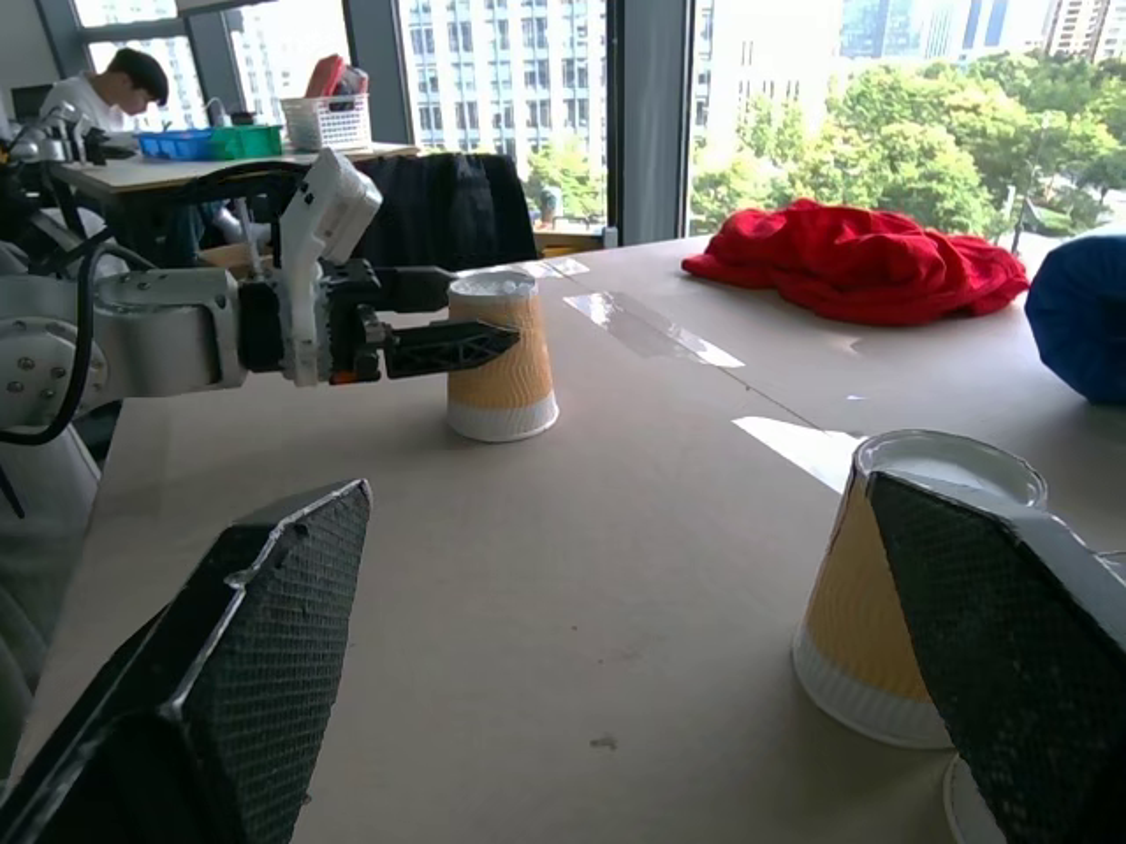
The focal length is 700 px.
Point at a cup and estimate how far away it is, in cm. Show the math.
Position in the image: (502, 400)
Edges: (503, 271), (503, 440)
Span in the image = 440 − 271 = 169 px
Physical span ≈ 9.8 cm
Distance from the camera = focal length × physical span ÷ span in the image = 700 × 9.8 ÷ 169 = 40.6 cm
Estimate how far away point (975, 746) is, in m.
0.08
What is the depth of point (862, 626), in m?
0.22
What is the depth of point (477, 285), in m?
0.39
